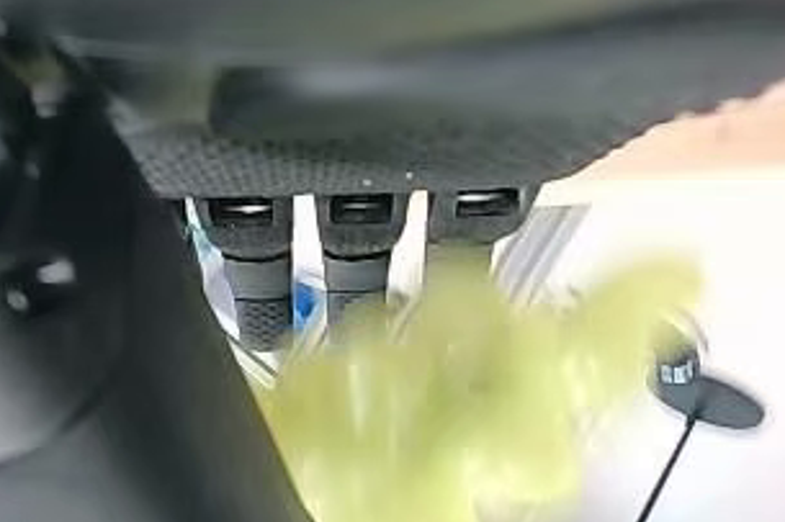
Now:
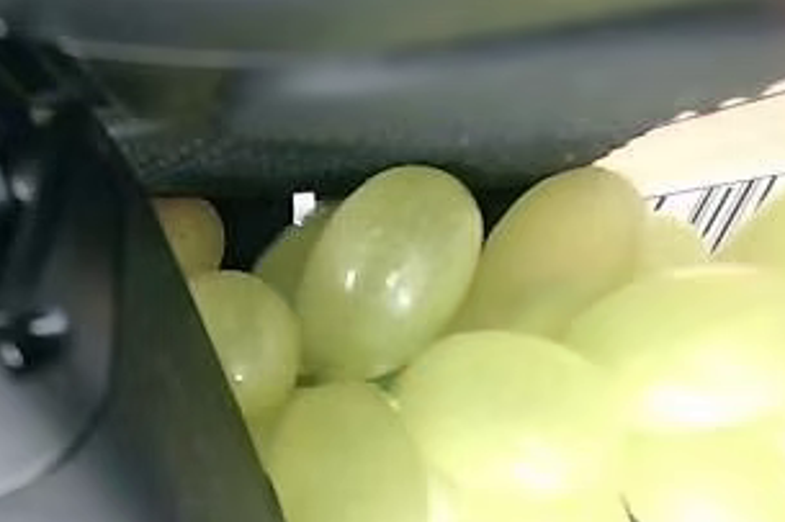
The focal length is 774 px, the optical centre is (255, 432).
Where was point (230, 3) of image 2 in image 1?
on the gripper
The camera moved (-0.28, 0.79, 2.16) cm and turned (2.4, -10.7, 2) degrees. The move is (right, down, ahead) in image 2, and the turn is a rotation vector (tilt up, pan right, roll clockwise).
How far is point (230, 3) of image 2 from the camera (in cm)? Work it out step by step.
Same point in image 1: it moves with the camera, so can't triangulate
Depth by eye ≈ 5.2 cm
